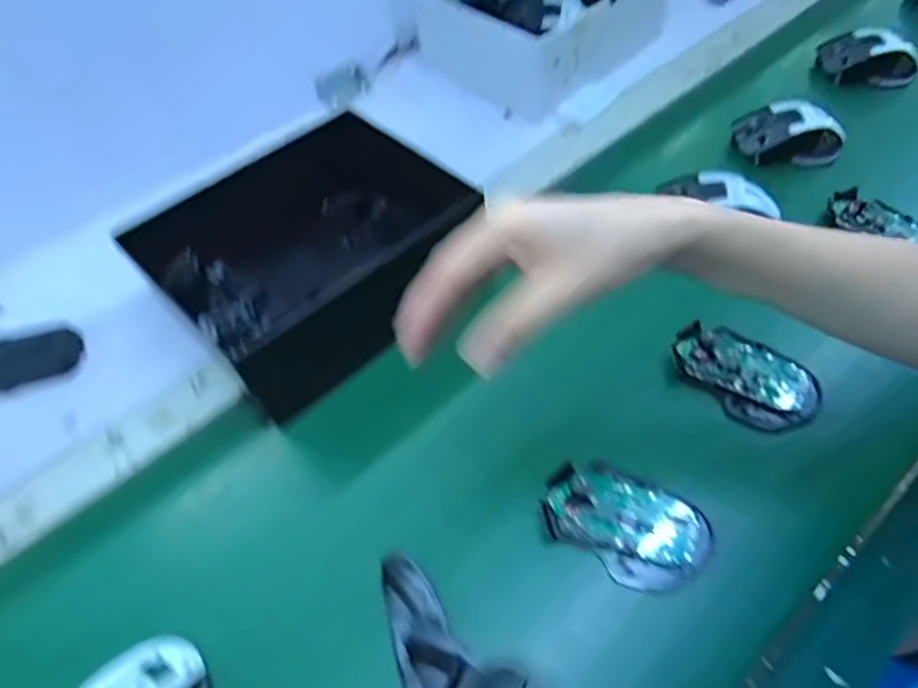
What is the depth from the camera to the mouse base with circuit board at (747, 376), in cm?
45.9
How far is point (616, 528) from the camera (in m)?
0.402
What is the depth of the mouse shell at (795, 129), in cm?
58.9
